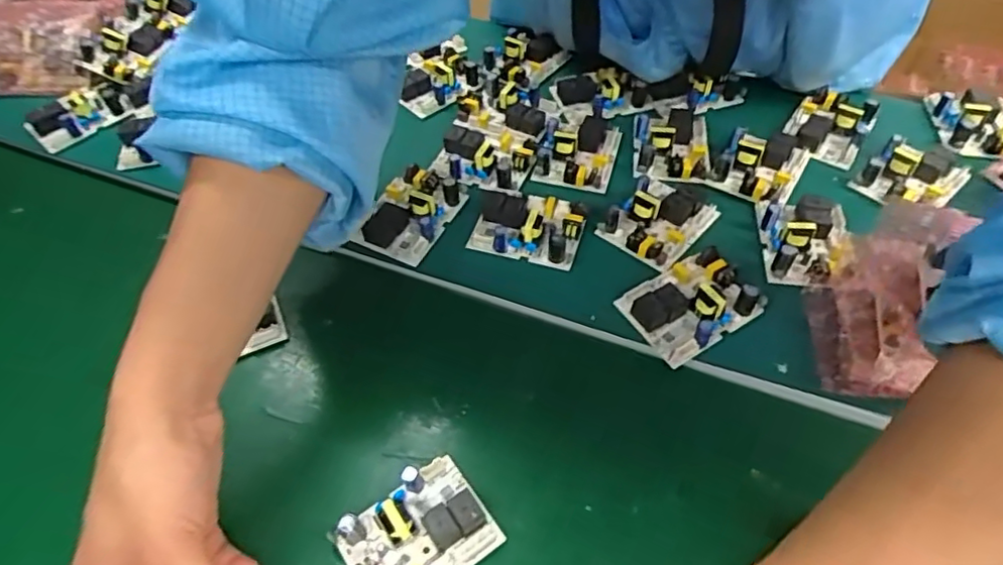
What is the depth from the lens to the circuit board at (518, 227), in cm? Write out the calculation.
Edges: (478, 215), (580, 238)
Real size across the view ~ 7.8 cm
Size in the image = sqrt((580 - 478)**2 + (238 - 215)**2) = 105 px
Focal length ~ 610 px
Distance = focal length * real size / size in the image = 610 * 7.8 / 105 = 45.3 cm
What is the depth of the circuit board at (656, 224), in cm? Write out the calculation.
Edges: (610, 207), (682, 255)
Real size across the view ~ 6.5 cm
Size in the image = sqrt((682 - 610)**2 + (255 - 207)**2) = 87 px
Distance = focal length * real size / size in the image = 610 * 6.5 / 87 = 45.6 cm
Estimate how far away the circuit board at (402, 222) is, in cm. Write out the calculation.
Edges: (433, 167), (376, 252)
Real size across the view ~ 7.8 cm
Size in the image = sqrt((433 - 376)**2 + (252 - 167)**2) = 102 px
Distance = focal length * real size / size in the image = 610 * 7.8 / 102 = 46.6 cm
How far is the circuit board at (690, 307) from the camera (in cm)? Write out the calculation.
Edges: (639, 334), (738, 272)
Real size across the view ~ 7.8 cm
Size in the image = sqrt((738 - 639)**2 + (334 - 272)**2) = 117 px
Distance = focal length * real size / size in the image = 610 * 7.8 / 117 = 40.7 cm
